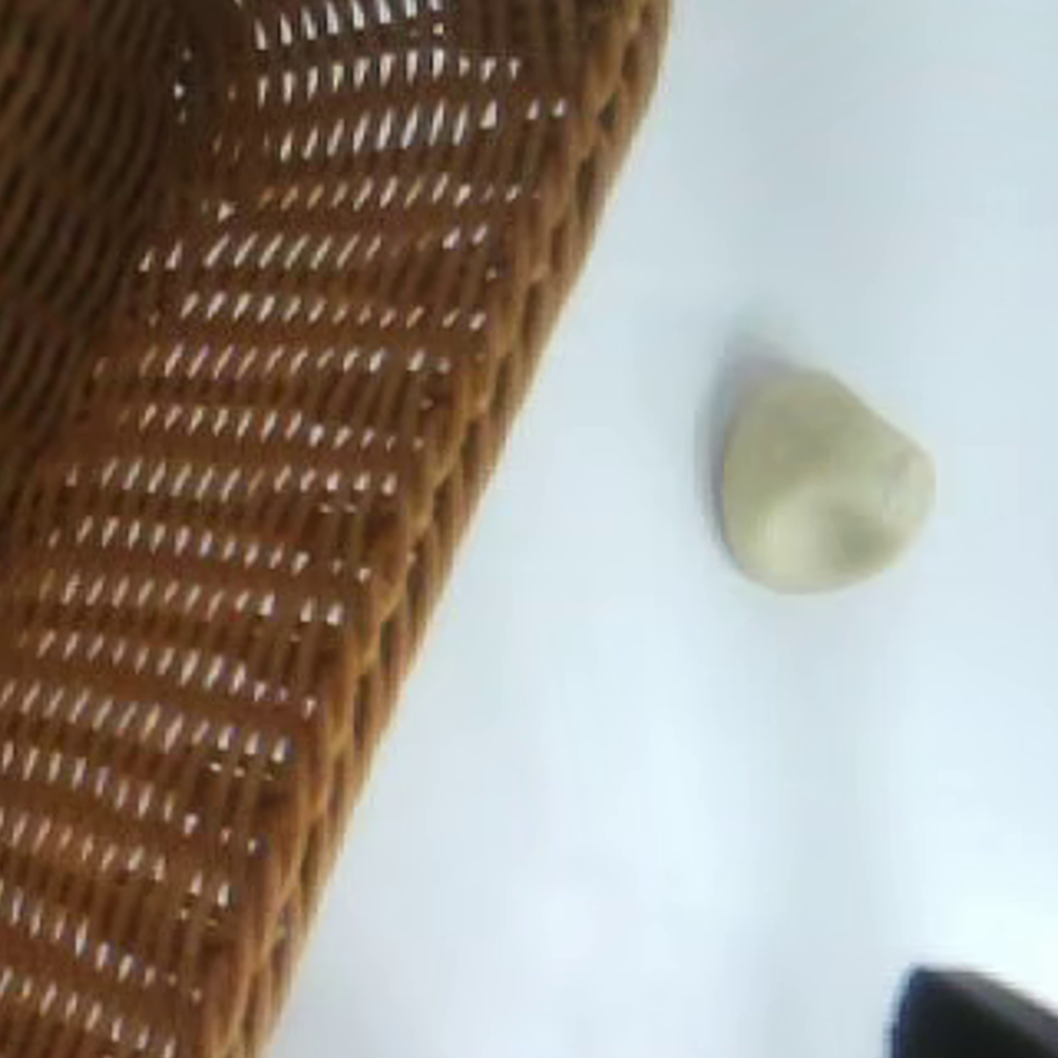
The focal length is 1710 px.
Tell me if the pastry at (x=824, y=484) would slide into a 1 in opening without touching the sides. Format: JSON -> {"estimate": false}
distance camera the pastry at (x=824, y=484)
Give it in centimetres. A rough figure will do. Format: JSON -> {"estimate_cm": 43}
